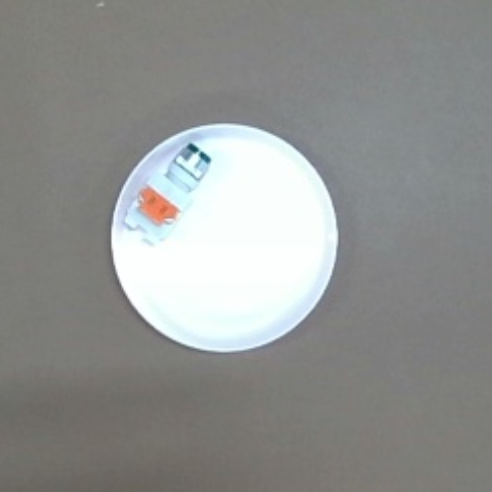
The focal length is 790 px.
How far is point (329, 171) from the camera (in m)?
0.650
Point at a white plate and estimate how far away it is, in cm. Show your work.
Location: (243, 266)
Edges: (144, 318), (304, 158)
Apparent size = √((304 − 144)² + (318 − 158)²) = 226 px
Real size ≈ 18.6 cm
Distance from the camera = focal length × real size ÷ apparent size = 790 × 18.6 ÷ 226 = 65.0 cm
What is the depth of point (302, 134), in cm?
64.7
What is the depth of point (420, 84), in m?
0.641
